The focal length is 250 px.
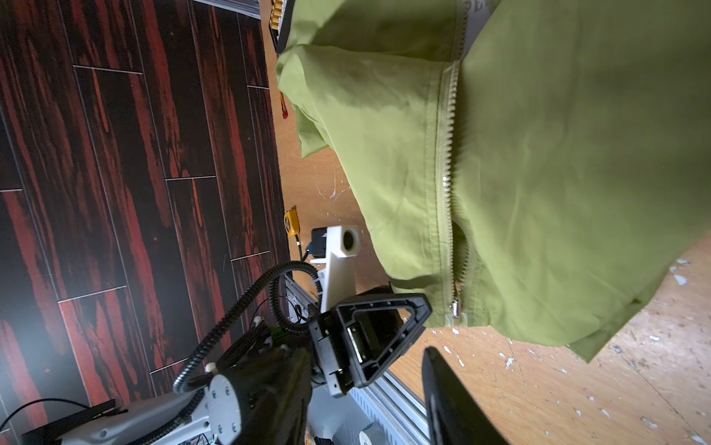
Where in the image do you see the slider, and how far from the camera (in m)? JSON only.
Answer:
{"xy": [454, 308], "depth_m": 0.196}

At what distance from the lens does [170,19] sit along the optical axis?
598mm

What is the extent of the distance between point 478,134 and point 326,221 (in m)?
0.380

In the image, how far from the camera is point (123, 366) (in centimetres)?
61.1

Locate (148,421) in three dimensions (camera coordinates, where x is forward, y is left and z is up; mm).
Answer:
(230, 199, -174)

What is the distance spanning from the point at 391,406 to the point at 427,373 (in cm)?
38.9

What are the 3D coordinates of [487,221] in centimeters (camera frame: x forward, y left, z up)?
(15.1, -7.6, -0.1)

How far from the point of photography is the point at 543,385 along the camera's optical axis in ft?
0.666

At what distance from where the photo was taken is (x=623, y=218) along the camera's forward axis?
0.118m

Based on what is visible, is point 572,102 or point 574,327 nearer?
point 572,102

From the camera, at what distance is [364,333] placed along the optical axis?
8.61 inches

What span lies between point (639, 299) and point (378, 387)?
38.5cm

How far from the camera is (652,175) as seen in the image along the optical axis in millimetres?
111

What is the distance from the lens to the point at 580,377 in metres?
0.181

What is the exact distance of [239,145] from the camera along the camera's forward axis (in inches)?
27.93

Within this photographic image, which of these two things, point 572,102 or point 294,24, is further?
point 294,24

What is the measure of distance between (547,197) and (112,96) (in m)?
0.818

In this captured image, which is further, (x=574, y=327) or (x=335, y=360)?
(x=335, y=360)

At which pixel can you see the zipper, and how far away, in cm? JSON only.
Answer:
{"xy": [447, 154], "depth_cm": 15.1}
